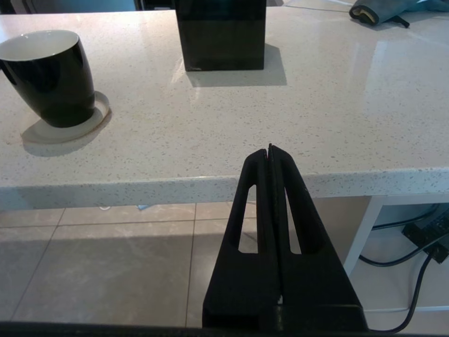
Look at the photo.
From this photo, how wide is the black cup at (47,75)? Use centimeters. The black cup at (47,75) has a width of 8.4 centimeters.
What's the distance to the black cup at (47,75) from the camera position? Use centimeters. The black cup at (47,75) appears at a camera distance of 32.2 centimeters.
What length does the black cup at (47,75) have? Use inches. A ruler laid along the black cup at (47,75) would read about 4.6 inches.
